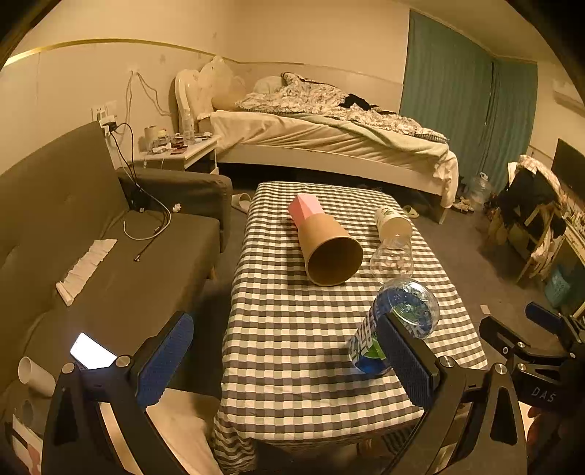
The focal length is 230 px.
Where along the depth axis is point 403,242, counting from the camera?
1) 0.22 m
2) 0.40 m
2) 0.40 m

Give the depth of point 436,227 relative to the camera.
1) 0.16 m
2) 0.34 m
3) 0.72 m
4) 1.51 m
4) 1.51 m

What's the z-distance of point 159,246 from the camera?
1) 0.67 m
2) 1.41 m
1) 0.67 m

Which one is deeper in the image, point 361,64 or point 178,181?
1) point 178,181
2) point 361,64
2) point 361,64

Give me the depth of point 240,178.
1) 1.72 m
2) 0.89 m
3) 0.46 m
1) 1.72 m

Looking at this photo, what's the depth of point 201,170?
1) 1.28 m
2) 0.69 m
1) 1.28 m

